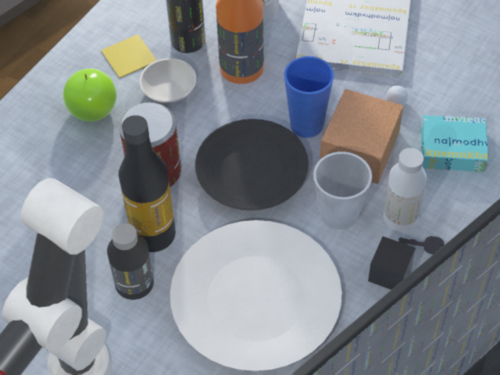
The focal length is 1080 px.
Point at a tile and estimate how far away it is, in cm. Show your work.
Pixel: (128, 55)
Edges: (110, 64), (147, 47)
Apparent span = √((147 − 110)² + (64 − 47)²) = 41 px
Real span ≈ 6.2 cm
Distance from the camera = focal length × real span / apparent span = 1080 × 6.2 / 41 = 163.3 cm
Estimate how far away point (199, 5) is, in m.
1.548
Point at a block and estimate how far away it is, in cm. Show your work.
Pixel: (391, 262)
Edges: (383, 286), (399, 242)
Apparent span = √((399 − 383)² + (286 − 242)²) = 47 px
Real span ≈ 5.9 cm
Distance from the camera = focal length × real span / apparent span = 1080 × 5.9 / 47 = 135.6 cm
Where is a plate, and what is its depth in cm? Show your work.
Pixel: (251, 164)
Edges: (195, 164), (308, 164)
Apparent span = 308 − 195 = 113 px
Real span ≈ 15.3 cm
Distance from the camera = focal length × real span / apparent span = 1080 × 15.3 / 113 = 146.2 cm
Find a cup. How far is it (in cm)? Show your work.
Pixel: (341, 182)
Edges: (325, 223), (350, 153)
Apparent span = √((350 − 325)² + (223 − 153)²) = 74 px
Real span ≈ 10.1 cm
Distance from the camera = focal length × real span / apparent span = 1080 × 10.1 / 74 = 147.4 cm
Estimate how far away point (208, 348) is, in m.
1.320
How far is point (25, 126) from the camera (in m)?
1.545
